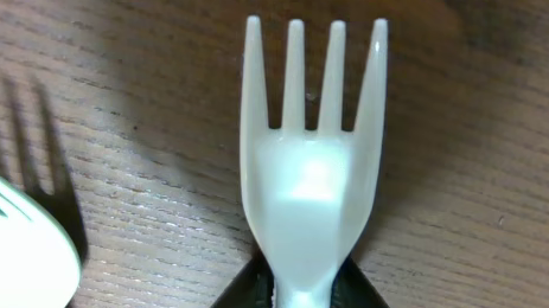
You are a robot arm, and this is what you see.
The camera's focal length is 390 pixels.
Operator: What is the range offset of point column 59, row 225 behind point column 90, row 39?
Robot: ~0.021 m.
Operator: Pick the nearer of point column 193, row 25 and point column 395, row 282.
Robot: Point column 193, row 25.
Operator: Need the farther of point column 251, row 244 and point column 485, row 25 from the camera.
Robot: Point column 251, row 244.
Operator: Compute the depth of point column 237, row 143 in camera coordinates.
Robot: ~0.075 m.
